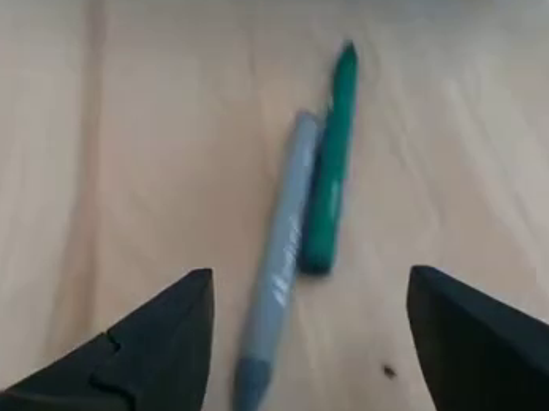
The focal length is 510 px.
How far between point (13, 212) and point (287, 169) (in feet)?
0.235

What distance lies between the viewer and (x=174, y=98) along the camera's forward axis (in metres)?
0.152

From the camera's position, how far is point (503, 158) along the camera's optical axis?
0.166 meters

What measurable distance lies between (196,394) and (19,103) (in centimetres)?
9.8

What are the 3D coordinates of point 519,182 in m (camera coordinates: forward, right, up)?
(0.162, 0.076, 0.007)

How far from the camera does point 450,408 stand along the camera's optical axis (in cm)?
8.8

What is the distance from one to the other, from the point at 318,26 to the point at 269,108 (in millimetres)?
47

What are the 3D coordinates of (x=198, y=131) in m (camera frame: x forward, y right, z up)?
(0.147, -0.022, 0.021)

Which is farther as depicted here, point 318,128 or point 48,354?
point 318,128

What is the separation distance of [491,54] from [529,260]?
0.088m

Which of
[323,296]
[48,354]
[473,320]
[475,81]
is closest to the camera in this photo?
[473,320]

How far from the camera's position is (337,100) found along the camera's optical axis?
16.1 centimetres

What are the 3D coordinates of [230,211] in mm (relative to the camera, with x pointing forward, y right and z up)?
(135, -12, -1)

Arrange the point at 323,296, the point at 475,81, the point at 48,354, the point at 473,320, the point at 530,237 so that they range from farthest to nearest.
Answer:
the point at 475,81
the point at 530,237
the point at 323,296
the point at 48,354
the point at 473,320

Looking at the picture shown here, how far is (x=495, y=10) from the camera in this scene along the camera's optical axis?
0.213 metres

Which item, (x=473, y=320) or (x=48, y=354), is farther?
(x=48, y=354)

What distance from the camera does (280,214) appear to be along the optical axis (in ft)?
0.442

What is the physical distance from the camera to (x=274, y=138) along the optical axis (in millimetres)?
152

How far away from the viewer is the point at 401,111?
0.553ft

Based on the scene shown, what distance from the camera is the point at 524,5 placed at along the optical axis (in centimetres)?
22.0

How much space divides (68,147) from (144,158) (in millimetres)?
20

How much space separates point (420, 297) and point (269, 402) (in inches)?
1.57

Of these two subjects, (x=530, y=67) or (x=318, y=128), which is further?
(x=530, y=67)
